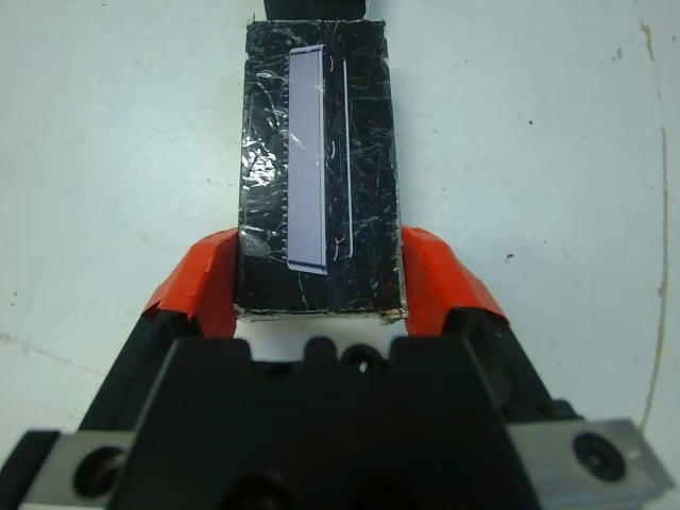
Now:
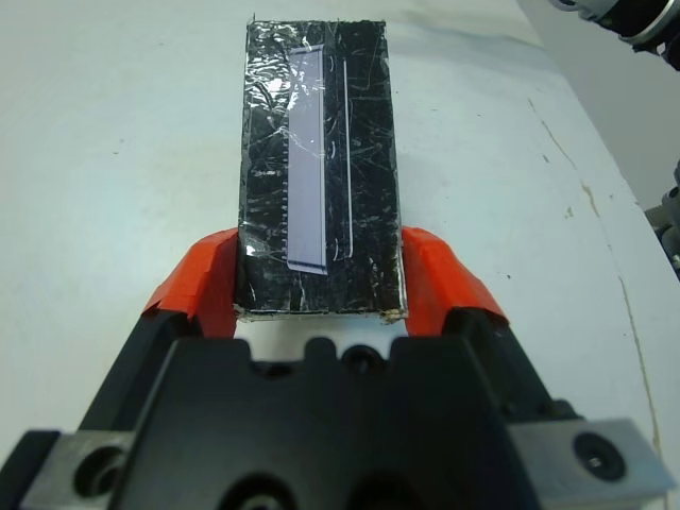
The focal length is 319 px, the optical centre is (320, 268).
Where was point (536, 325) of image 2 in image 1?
[545, 178]
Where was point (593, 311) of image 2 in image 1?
[619, 166]
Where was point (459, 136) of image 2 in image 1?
out of view
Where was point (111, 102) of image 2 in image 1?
out of view
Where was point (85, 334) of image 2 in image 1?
[72, 176]
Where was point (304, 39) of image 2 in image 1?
moved
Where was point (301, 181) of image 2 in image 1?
moved
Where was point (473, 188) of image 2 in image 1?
[501, 17]
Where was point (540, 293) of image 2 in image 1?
[559, 143]
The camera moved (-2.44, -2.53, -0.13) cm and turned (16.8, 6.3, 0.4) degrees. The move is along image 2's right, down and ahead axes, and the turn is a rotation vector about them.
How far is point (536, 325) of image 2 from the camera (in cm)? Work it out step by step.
Same point in image 1: (545, 178)
Lens distortion: small
Corrected for the turn = (545, 178) rotated by (-16.8, -6.3, -0.4) degrees = (489, 275)
Disparity in y = 275 - 325 = -50 px
Pixels from centre = 275 - 268 = 7 px
Depth = (focal length * move down - pixels from centre * move ahead) / disparity = (319 * (-2.53) - 7 * (-0.13)) / (-50) = (-807.07 - (-0.91)) / (-50) = -806.16 / (-50) = 16.1 cm
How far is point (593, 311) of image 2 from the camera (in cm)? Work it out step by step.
Same point in image 1: (619, 166)
Lens distortion: small
Corrected for the turn = (619, 166) rotated by (-16.8, -6.3, -0.4) degrees = (548, 266)
Disparity in x = 548 - 593 = -45 px
Pixels from centre = 548 - 320 = 228 px
Depth = (focal length * move right - pixels from centre * move ahead) / disparity = (319 * (-2.44) - 228 * (-0.13)) / (-45) = (-778.36 - (-29.64)) / (-45) = -748.72 / (-45) = 16.6 cm
